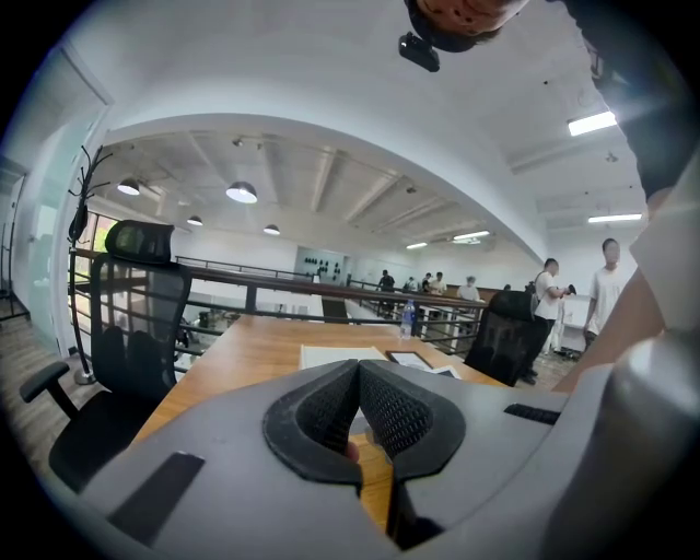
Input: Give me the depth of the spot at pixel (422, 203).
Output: about 4072 millimeters
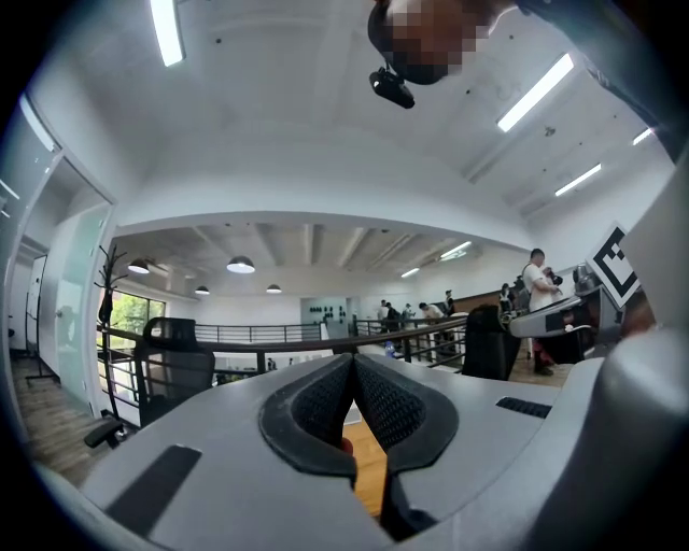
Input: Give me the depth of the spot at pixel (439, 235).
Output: about 2074 millimeters
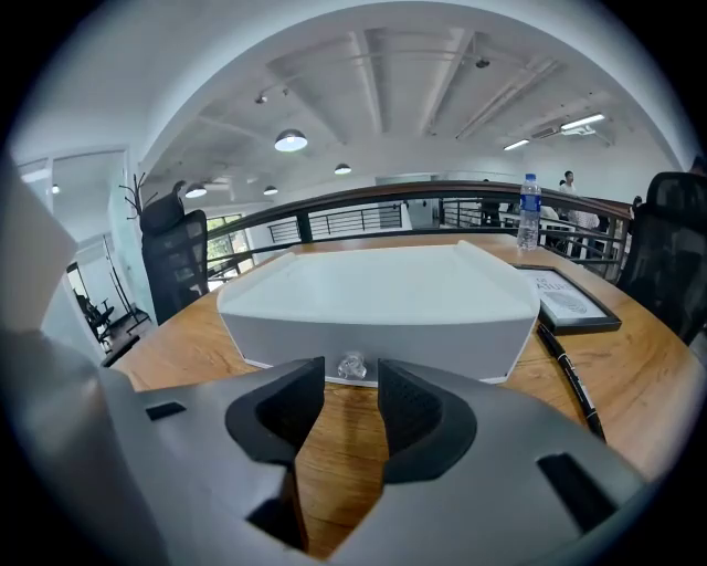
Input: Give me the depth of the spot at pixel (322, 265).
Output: about 179 millimeters
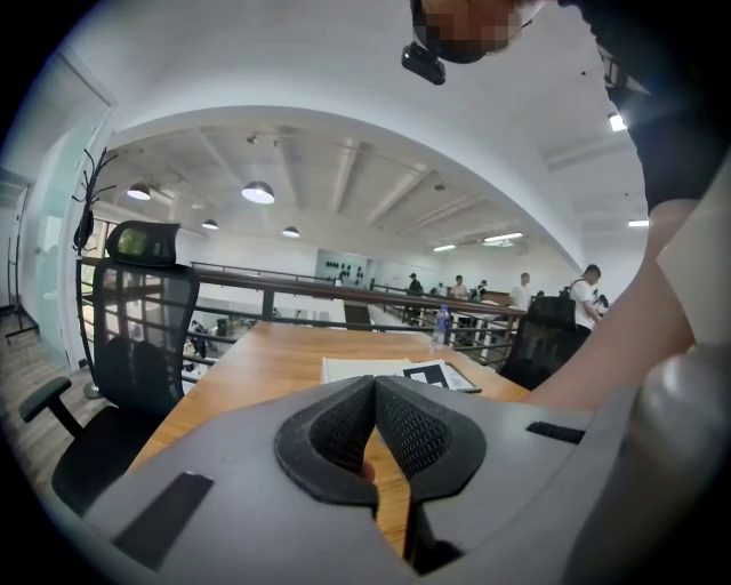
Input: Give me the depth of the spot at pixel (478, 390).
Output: about 454 millimeters
